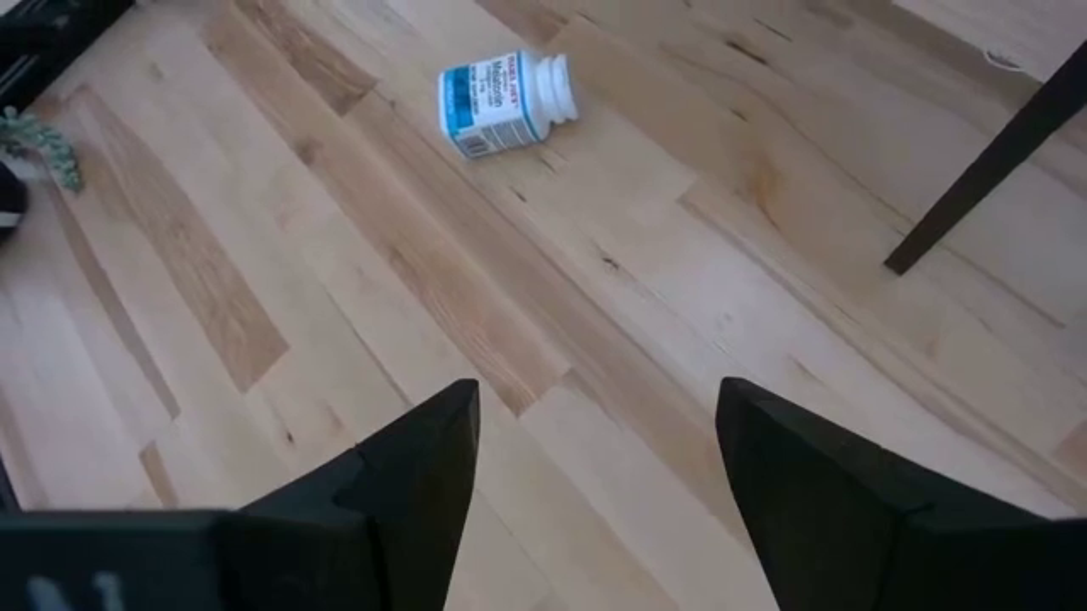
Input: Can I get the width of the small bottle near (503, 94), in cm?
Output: 5.3 cm
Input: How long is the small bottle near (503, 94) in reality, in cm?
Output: 8.1 cm
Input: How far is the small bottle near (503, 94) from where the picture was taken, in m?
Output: 0.333 m
